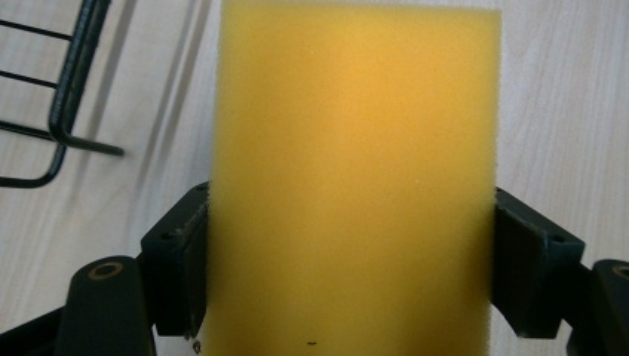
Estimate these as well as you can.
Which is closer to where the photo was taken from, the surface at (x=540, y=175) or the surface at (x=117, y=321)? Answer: the surface at (x=117, y=321)
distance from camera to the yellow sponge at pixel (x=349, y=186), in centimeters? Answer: ~6.9 centimetres
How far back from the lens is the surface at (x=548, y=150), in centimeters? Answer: ~15.2 centimetres
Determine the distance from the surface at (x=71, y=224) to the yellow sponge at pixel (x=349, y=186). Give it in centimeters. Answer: ~13.9 centimetres
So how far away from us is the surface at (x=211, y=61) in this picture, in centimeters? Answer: ~15.2 centimetres
